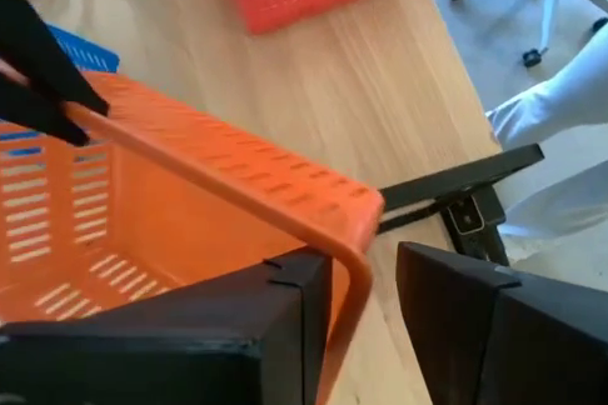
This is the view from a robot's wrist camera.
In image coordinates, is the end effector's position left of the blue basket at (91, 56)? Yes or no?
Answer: No
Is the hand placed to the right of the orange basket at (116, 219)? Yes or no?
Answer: Yes
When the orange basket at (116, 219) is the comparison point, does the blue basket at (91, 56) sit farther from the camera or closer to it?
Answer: farther
